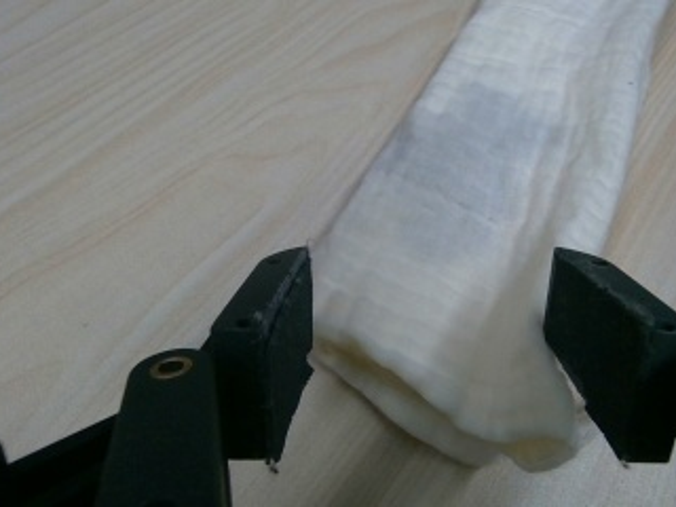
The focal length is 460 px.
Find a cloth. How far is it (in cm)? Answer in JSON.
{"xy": [472, 241], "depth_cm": 13.7}
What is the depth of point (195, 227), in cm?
14.7
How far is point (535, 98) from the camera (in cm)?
17.6
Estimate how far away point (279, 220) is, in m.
0.150
